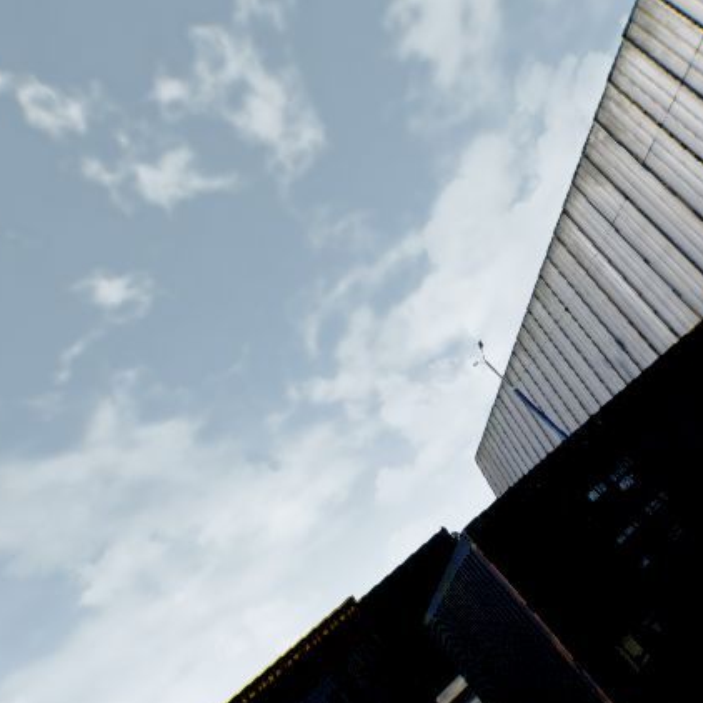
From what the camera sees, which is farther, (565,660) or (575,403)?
(575,403)

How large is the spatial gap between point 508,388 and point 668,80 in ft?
73.6

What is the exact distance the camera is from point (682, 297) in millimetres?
17991

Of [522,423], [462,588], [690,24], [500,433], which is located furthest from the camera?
[500,433]

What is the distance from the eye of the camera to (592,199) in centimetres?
2068

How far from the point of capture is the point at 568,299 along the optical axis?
24.7 m

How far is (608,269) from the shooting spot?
69.6ft

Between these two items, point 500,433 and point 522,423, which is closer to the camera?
point 522,423

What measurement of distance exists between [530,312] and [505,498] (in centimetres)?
2389

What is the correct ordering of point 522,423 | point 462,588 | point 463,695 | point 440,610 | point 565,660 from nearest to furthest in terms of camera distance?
point 565,660 → point 462,588 → point 440,610 → point 463,695 → point 522,423

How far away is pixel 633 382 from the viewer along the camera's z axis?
707 cm

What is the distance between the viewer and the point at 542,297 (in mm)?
26927

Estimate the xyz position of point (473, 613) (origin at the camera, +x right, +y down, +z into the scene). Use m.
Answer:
(2.20, 4.61, 9.00)

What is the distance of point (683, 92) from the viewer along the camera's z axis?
15.2m

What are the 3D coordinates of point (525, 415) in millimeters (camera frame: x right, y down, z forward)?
(11776, 4329, 34230)

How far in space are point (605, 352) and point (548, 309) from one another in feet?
13.8

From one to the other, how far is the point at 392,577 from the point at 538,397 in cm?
1383

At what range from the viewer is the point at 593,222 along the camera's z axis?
21.1 m

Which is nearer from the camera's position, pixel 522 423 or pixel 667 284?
pixel 667 284

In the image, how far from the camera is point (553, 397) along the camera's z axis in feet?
97.2

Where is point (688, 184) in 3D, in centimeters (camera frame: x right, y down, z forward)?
(1083, -530, 1614)

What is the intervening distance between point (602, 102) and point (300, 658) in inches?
961

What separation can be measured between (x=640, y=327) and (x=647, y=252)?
332 cm
